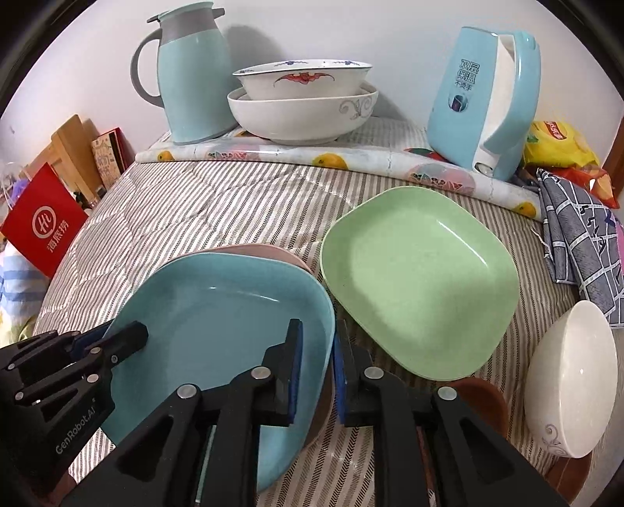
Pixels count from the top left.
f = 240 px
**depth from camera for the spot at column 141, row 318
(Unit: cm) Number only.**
14

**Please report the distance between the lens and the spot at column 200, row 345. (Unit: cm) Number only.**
15

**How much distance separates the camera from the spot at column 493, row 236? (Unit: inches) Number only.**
6

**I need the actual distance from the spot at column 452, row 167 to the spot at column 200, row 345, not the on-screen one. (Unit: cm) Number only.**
29

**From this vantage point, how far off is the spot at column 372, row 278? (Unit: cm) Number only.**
18

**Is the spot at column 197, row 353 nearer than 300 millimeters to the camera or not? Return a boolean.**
True

